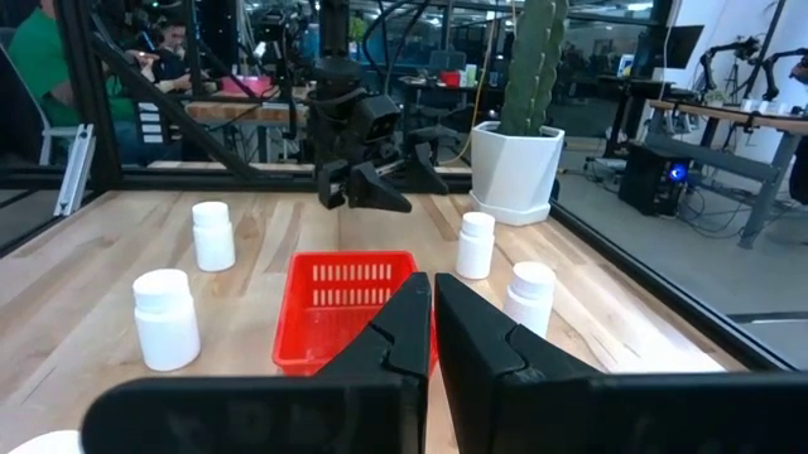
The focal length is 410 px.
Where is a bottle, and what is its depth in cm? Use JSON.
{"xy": [475, 245], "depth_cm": 46.1}
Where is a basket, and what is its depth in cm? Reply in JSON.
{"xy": [344, 284], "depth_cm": 39.9}
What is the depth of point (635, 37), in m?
4.167
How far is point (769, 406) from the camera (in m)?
0.035
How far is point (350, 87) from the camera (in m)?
0.514
